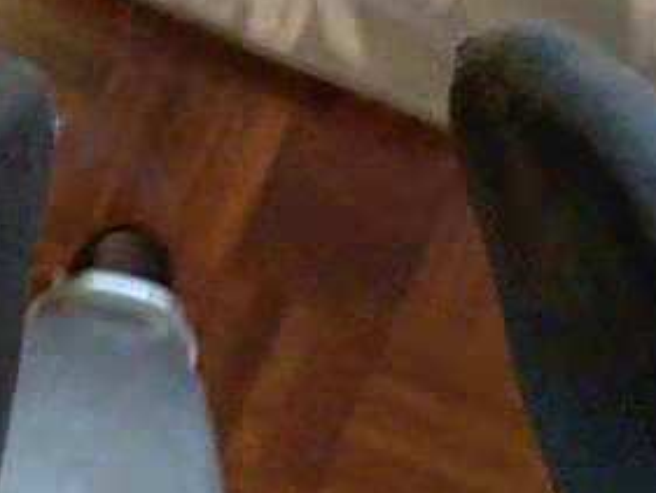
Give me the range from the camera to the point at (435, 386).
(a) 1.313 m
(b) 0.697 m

(b)

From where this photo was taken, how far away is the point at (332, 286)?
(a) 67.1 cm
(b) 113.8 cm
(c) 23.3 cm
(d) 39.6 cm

(a)

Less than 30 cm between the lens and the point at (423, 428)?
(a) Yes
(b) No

(b)

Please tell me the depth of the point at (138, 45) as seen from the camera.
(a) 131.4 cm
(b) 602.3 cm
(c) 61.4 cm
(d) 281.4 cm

(c)

